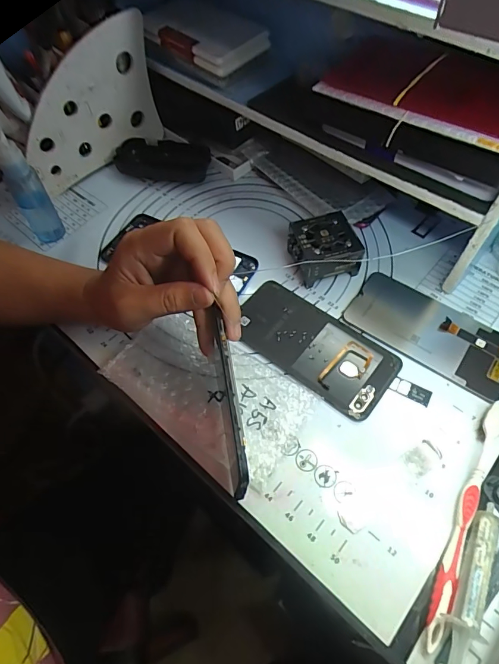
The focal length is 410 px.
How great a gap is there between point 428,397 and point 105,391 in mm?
636

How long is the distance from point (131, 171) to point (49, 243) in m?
0.130

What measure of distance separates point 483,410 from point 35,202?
450 mm

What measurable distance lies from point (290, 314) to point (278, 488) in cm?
15.7

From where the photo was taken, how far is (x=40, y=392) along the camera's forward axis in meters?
0.704

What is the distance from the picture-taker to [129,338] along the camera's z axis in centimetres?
37.6

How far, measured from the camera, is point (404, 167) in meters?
0.346

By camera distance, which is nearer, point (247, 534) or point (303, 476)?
point (303, 476)

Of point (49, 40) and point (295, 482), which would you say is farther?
point (49, 40)

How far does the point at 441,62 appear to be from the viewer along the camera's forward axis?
13.08 inches

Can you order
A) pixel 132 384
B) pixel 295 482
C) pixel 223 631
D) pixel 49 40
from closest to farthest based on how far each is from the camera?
pixel 295 482
pixel 132 384
pixel 49 40
pixel 223 631

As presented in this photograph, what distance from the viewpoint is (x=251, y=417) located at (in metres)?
0.332

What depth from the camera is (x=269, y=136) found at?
43.9cm

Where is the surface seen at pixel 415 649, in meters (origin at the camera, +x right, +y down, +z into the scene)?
(0.104, 0.199, 0.257)

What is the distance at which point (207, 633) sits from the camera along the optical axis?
82.8cm

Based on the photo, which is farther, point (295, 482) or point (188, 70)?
point (188, 70)

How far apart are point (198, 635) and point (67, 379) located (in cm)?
57.5

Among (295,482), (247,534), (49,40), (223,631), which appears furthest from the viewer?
(223,631)

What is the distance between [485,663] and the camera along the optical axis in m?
0.252

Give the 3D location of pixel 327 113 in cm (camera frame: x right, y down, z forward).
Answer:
(6.7, -18.7, 35.0)

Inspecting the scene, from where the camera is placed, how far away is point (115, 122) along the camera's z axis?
1.516 ft

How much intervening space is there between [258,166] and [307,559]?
0.398 metres

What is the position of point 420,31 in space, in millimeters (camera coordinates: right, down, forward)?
(111, -195, 265)
